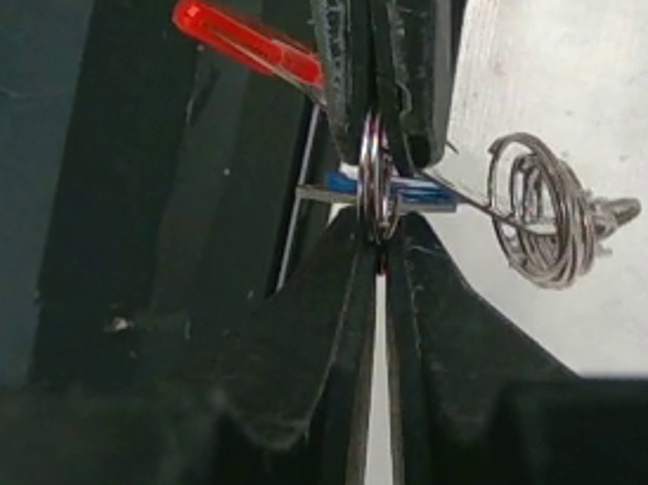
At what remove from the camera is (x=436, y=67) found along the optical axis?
0.11m

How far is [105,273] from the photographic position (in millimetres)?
520

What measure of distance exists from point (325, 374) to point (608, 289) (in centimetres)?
36.7

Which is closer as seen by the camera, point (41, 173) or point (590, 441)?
point (590, 441)

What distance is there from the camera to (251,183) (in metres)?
0.49

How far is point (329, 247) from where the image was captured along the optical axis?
0.13 m

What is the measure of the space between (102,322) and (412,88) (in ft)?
1.43

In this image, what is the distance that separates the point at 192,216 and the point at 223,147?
0.04 metres

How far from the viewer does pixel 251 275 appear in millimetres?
491

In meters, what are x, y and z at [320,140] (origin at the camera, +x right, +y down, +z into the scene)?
(-0.001, -0.052, 0.475)

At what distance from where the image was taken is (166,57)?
1.629 ft

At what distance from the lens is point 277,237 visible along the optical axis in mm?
485

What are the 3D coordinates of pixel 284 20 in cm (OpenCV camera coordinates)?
(-2.0, -11.4, 47.2)

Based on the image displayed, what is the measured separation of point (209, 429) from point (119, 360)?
494mm

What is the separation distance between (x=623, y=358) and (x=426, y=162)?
33.8 cm

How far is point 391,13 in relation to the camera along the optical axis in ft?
0.36

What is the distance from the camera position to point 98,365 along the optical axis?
525 millimetres

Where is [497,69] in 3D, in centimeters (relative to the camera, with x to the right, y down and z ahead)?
(8.4, -8.3, 43.7)
